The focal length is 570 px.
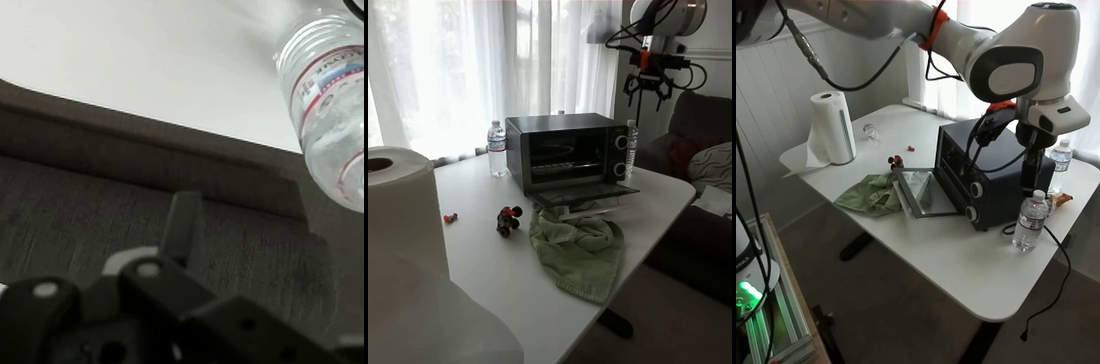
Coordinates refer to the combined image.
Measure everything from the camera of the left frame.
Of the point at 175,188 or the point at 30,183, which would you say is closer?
the point at 30,183

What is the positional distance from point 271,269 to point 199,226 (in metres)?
0.78

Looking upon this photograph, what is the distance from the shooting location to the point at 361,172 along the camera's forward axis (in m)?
0.22

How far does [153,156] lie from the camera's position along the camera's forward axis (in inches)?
44.69

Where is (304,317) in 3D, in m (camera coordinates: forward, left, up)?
(0.903, -0.195, -0.214)

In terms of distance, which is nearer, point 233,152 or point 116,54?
point 116,54

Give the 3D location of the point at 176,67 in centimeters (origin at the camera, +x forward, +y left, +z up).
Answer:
(39.4, 0.3, 7.9)

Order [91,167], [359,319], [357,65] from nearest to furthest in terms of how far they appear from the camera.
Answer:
[357,65] < [91,167] < [359,319]

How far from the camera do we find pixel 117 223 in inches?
34.64

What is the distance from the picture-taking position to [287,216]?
1098 mm

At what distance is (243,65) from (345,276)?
1.18 meters

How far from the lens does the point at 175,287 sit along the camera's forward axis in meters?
0.11

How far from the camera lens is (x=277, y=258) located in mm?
913

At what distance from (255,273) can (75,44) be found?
23.03 inches

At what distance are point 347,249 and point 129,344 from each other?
4.487 ft

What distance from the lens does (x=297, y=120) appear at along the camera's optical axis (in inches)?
10.73

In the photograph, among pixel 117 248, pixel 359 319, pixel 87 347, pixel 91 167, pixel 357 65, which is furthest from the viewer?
pixel 359 319

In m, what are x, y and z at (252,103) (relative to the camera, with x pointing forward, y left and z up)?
(0.405, -0.051, 0.057)

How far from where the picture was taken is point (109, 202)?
907mm

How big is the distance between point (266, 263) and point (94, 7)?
2.006ft

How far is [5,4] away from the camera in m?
0.38

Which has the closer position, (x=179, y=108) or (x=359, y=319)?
(x=179, y=108)

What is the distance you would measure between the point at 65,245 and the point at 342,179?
670 mm
